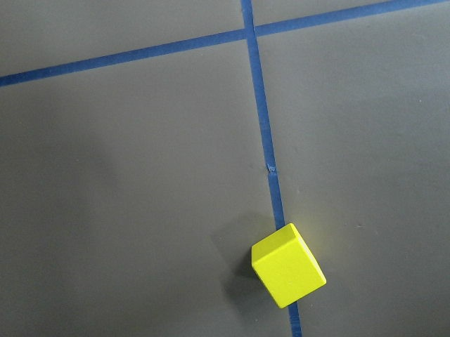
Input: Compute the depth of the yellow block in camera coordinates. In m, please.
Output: 0.284 meters.
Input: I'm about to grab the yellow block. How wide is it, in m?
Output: 0.050 meters.
